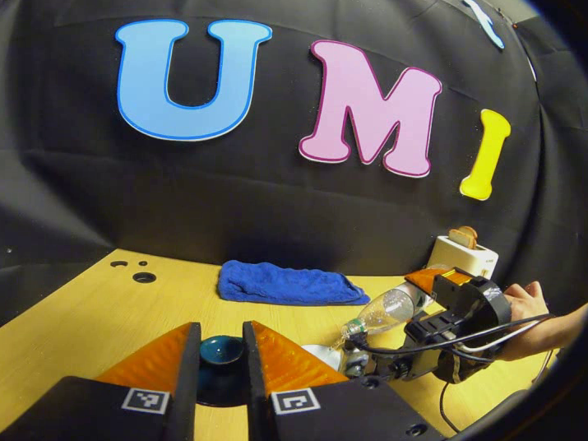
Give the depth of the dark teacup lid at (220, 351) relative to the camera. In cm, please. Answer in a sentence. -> In this image, the depth of the dark teacup lid at (220, 351) is roughly 11.6 centimeters.
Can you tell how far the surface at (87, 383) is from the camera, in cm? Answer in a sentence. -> The camera sees the surface at (87, 383) at a depth of 5.1 centimeters.
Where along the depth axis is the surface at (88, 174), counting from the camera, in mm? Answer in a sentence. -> The surface at (88, 174) appears at a camera distance of 445 millimeters.
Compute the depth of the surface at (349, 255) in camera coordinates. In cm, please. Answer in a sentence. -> The distance between the lens and the surface at (349, 255) is 67.8 centimeters.
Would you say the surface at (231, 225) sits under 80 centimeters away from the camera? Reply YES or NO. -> YES.
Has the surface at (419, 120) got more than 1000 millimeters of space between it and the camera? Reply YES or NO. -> NO.
